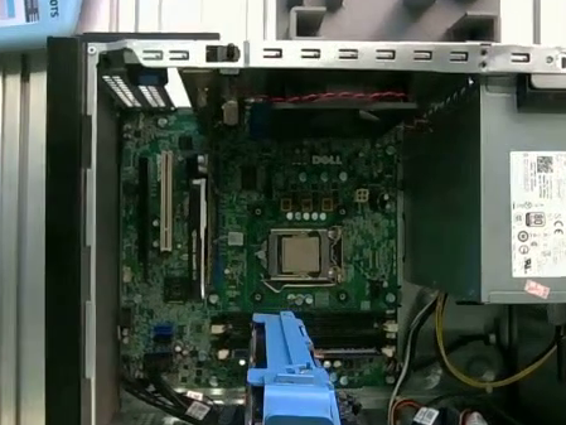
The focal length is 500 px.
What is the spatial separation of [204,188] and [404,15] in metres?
0.257

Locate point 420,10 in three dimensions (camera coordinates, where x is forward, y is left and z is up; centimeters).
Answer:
(47.2, -12.7, 18.6)

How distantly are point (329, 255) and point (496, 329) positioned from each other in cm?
17.2

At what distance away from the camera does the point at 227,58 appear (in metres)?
0.287

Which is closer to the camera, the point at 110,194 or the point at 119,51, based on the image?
the point at 119,51

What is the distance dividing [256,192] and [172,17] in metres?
0.180

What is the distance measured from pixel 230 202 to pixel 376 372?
0.199 meters

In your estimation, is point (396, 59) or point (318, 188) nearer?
point (396, 59)

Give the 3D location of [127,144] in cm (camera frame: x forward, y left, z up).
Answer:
(43.2, 13.6, 5.9)

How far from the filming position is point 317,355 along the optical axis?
0.421 meters

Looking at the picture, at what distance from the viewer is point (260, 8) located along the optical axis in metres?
0.464

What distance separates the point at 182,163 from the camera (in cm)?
43.4

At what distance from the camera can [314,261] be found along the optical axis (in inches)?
17.16

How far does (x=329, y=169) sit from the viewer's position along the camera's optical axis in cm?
44.7

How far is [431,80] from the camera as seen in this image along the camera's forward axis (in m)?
0.319

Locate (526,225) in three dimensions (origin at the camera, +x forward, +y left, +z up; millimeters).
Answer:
(312, -149, -8)

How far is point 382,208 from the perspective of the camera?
1.461 feet

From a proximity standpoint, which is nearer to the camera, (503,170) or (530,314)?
(503,170)

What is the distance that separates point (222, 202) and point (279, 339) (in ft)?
0.796

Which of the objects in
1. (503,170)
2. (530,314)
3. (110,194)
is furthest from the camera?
(530,314)

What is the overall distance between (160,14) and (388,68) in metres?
0.256

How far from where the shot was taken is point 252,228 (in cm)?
43.8

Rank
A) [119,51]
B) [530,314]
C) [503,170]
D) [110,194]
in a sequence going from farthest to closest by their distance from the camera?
[530,314], [110,194], [503,170], [119,51]
